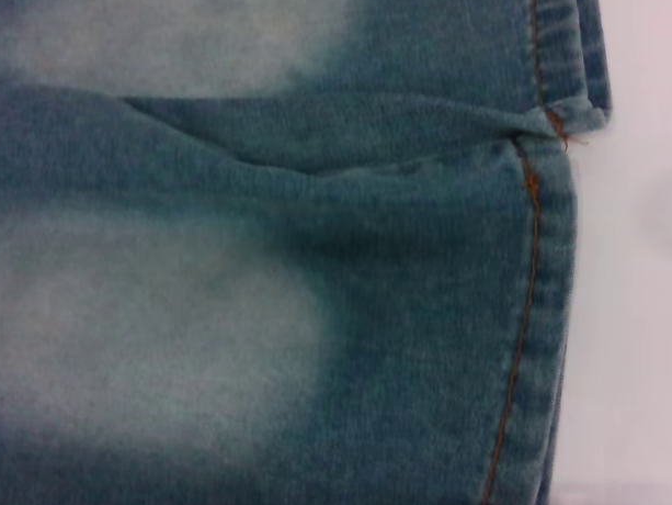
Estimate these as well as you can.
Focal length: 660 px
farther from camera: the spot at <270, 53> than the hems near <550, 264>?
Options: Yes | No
Yes
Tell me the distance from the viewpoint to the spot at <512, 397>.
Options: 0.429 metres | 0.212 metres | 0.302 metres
0.212 metres
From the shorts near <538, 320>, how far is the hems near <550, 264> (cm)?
1.9 centimetres
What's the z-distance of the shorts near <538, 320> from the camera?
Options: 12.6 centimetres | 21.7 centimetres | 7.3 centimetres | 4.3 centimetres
21.7 centimetres
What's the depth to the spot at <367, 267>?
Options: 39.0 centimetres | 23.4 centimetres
23.4 centimetres
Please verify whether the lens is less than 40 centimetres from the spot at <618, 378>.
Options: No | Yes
Yes
